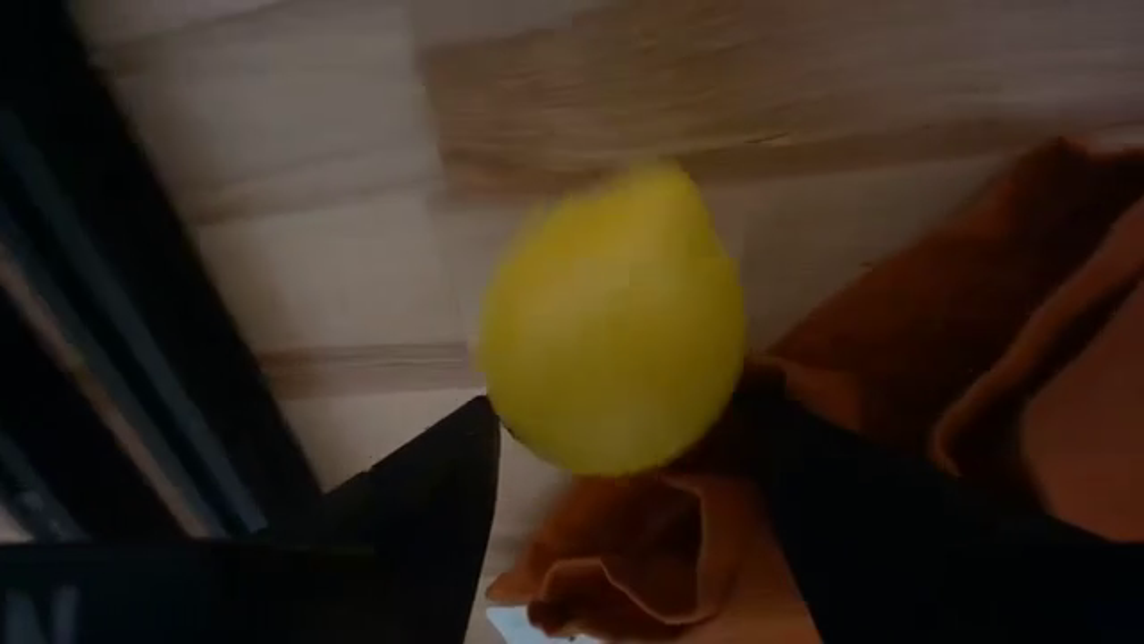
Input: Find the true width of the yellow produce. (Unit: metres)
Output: About 0.046 m
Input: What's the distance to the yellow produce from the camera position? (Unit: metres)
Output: About 0.090 m
